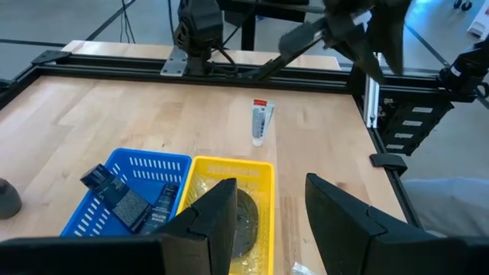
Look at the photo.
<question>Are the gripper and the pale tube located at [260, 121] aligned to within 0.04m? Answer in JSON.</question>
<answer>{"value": false}</answer>
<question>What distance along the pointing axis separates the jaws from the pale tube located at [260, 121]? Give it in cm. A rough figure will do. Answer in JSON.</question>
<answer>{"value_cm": 28}</answer>
